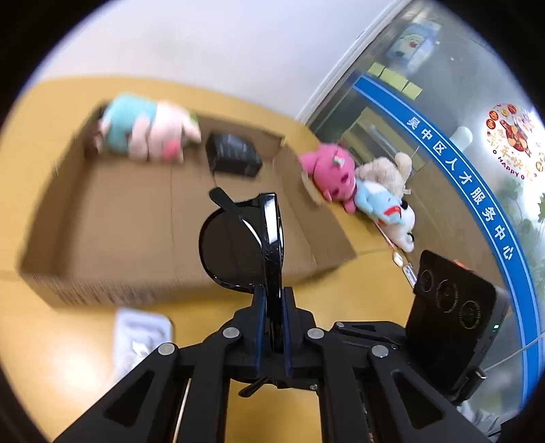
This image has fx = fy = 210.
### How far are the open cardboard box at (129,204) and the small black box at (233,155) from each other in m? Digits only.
0.202

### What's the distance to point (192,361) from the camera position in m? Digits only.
0.061

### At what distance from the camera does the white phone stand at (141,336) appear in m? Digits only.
0.156

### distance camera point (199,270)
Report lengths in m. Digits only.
0.250

